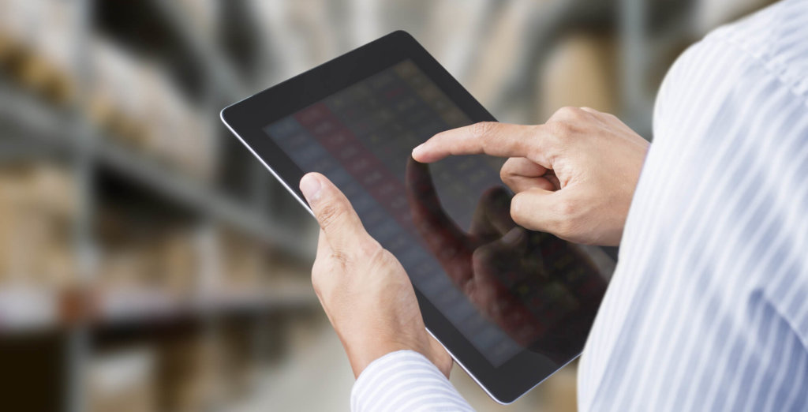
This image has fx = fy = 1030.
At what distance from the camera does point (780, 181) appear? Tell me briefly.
Point (780, 181) sits about 0.404 metres away.
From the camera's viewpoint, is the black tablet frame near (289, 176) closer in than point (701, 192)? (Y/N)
N
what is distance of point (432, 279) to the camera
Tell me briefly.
Maybe 0.580 metres.
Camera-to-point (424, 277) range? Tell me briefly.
That's 0.579 metres.
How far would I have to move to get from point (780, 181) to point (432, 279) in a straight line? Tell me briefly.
They're about 0.226 metres apart.
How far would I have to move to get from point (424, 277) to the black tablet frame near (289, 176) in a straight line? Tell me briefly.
About 0.095 metres apart.
